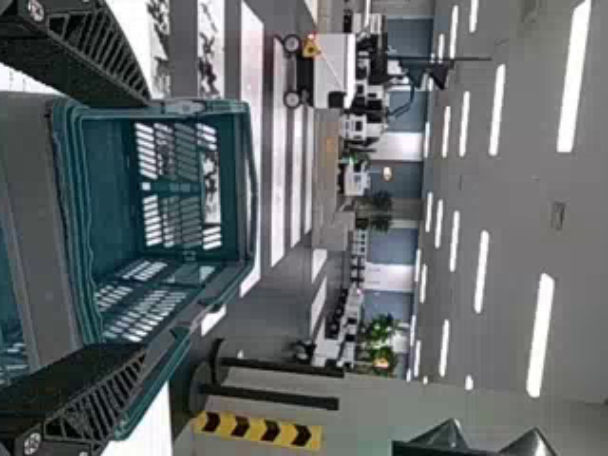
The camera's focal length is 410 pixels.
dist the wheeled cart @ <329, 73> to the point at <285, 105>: 58 cm
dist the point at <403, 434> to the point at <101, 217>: 251 cm
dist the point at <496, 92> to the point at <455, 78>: 378 cm
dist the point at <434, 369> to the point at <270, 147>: 756 cm
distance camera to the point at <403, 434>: 247 cm
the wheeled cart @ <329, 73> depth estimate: 416 cm
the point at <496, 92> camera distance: 595 cm
